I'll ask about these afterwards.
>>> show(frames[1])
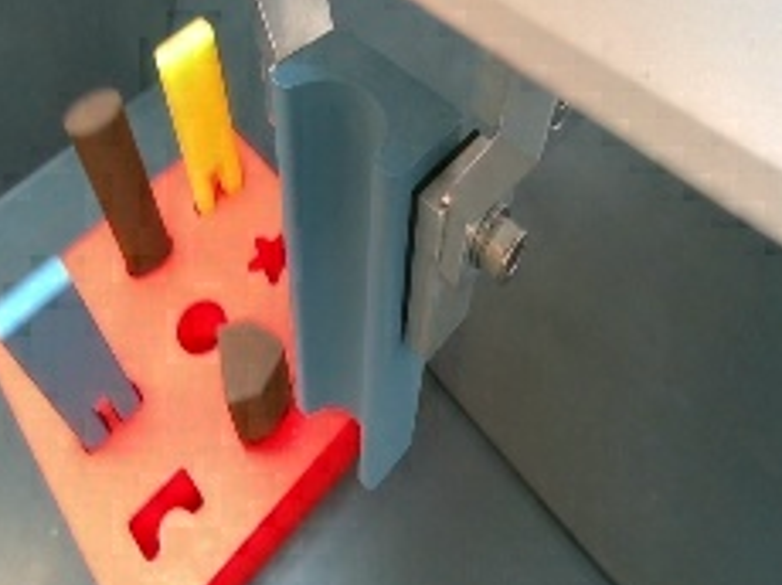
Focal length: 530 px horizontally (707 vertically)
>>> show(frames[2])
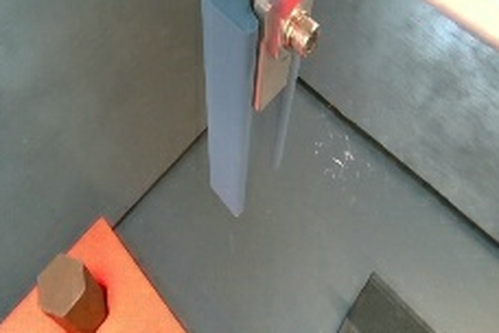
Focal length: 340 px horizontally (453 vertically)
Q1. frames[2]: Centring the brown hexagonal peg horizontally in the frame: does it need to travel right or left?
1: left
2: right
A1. 2

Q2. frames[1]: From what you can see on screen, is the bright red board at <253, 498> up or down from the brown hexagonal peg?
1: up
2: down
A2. 2

